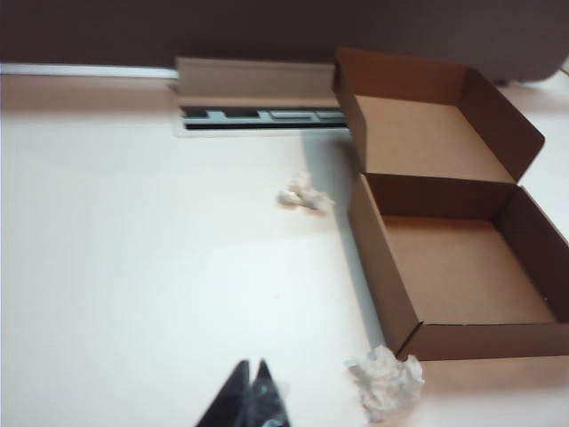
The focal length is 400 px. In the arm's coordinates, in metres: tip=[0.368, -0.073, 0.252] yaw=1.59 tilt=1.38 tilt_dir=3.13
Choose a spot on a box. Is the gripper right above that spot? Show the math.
Box: pixel (463, 267)
Where the gripper would land: below the picture
Offset right in the picture ≈ 0.230 m
Offset up in the picture ≈ 0.262 m
Picture right, in the arm's axes = (cos(yaw), sin(yaw)) = (cos(1.59), sin(1.59)) = (-0.019, 1.000)
Picture up, in the arm's axes = (-sin(yaw), cos(yaw)) = (-1.000, -0.019)
Move = offset right * picture right + offset up * picture up = 0.230 * (-0.019, 1.000) + 0.262 * (-1.000, -0.019) = (-0.266, 0.225) m
Goal = tip + move = (0.368, -0.073) + (-0.266, 0.225) = (0.102, 0.152) m
Length of the move = sqrt((-0.266)^2 + 0.225^2) = 0.348 m
Lined up (within 0.02 m)? 0.348 >= 0.02, so no
